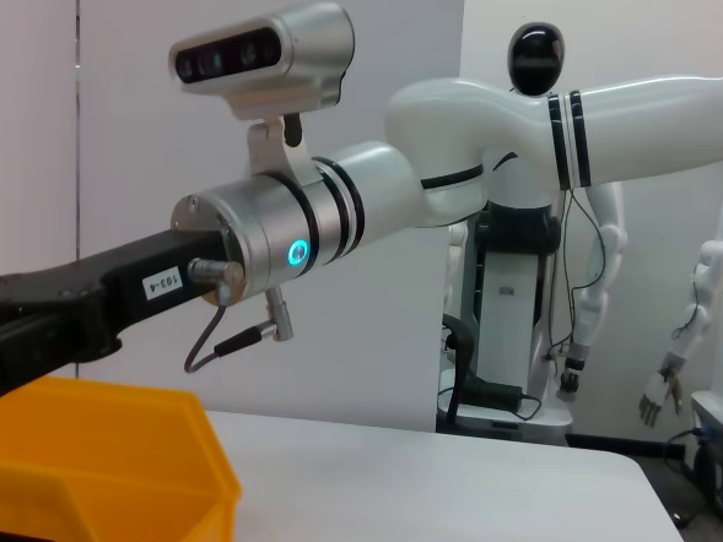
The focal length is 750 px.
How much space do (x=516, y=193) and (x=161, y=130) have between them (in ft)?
5.52

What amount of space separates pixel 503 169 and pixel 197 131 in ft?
5.36

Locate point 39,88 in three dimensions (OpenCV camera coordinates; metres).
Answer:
(-0.311, -0.177, 0.726)

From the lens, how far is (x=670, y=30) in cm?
251.6

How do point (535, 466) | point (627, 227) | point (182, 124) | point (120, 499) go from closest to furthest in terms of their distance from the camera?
point (120, 499) < point (535, 466) < point (182, 124) < point (627, 227)

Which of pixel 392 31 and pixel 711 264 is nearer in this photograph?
pixel 392 31

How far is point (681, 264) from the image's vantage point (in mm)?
2655

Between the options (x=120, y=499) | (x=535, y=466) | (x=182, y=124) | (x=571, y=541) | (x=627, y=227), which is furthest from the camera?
(x=627, y=227)

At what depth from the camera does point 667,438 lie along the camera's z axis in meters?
2.76

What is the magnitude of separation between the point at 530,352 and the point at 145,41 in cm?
199.9

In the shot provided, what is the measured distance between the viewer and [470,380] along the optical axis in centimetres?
253.9

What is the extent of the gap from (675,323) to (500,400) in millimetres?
729

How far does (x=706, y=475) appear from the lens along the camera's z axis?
8.102ft

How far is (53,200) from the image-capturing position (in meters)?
0.76

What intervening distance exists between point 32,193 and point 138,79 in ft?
0.53

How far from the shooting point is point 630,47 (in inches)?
99.95

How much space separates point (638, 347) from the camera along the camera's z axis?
271.8cm

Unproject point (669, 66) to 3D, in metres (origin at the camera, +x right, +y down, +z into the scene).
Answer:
(1.027, -0.684, 2.537)

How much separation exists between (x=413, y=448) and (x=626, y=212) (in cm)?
214.1

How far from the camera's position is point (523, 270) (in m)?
2.49

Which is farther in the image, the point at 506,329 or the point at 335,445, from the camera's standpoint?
the point at 506,329

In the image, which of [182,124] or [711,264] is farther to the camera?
[711,264]

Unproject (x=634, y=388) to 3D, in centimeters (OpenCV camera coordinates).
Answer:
(98.6, 42.5, 274.6)
